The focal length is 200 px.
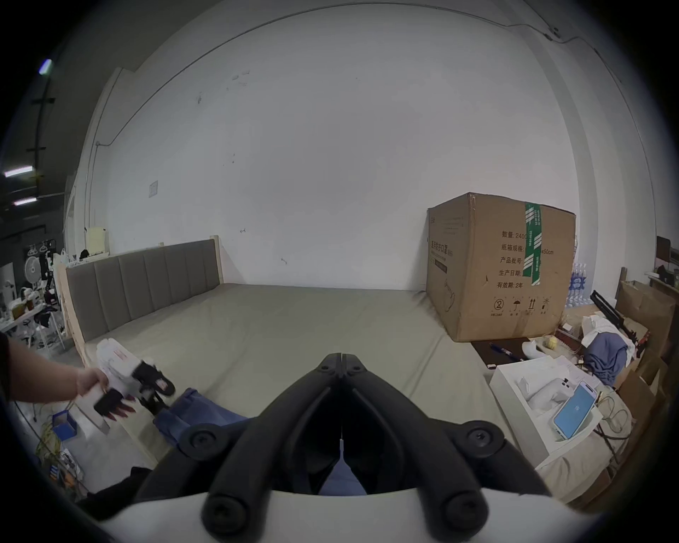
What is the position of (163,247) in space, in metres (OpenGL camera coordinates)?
(-1.048, 0.145, -0.898)

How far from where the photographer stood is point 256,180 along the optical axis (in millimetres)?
1245

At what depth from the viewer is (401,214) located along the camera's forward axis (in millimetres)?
1121

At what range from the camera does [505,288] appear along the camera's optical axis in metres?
0.52

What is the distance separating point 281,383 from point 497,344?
0.69 meters

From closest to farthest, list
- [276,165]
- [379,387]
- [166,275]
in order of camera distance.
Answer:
[379,387], [166,275], [276,165]

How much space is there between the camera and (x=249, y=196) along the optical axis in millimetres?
1279

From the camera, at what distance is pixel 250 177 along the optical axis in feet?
4.10

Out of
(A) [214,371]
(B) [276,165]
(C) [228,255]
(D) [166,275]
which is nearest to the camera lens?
(A) [214,371]

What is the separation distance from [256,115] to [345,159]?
0.83 metres

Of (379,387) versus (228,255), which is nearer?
(379,387)

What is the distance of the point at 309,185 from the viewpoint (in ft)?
3.90

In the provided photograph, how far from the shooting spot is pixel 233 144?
121.7cm

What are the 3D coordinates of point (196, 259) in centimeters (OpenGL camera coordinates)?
(-99.1, 8.5, -117.4)

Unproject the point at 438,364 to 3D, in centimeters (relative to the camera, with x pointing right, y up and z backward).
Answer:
(28.3, -26.3, -48.8)

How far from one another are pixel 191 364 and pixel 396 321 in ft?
2.47

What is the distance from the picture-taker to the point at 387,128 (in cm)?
101.4

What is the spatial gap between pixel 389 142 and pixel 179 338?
1.47 meters

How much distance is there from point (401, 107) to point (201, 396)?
5.386 feet

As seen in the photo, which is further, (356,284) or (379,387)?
(356,284)

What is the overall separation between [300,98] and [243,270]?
4.410 feet

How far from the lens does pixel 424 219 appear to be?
1097 mm

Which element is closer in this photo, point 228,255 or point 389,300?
point 389,300
